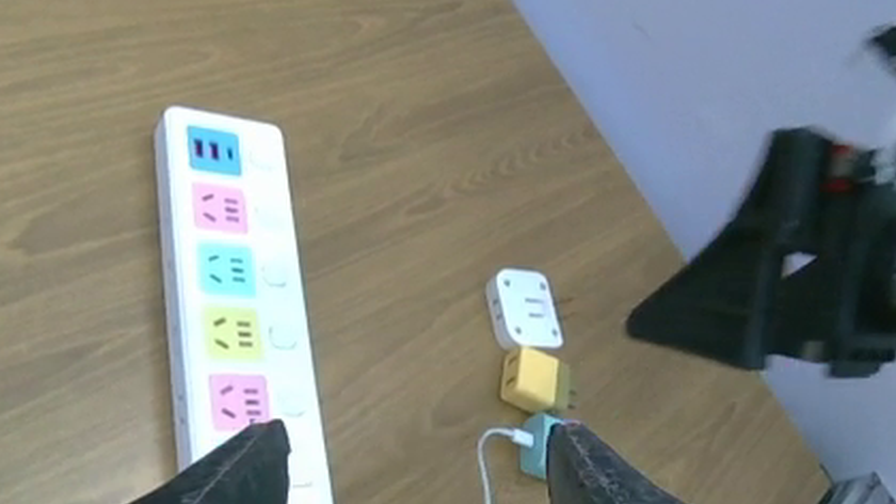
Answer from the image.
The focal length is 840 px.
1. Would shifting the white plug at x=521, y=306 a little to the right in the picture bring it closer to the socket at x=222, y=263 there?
no
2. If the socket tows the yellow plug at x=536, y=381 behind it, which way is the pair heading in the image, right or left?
left
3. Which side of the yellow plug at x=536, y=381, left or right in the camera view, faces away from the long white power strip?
right
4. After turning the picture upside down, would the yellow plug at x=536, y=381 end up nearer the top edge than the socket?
yes
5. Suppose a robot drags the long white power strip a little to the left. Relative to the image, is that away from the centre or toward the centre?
away from the centre
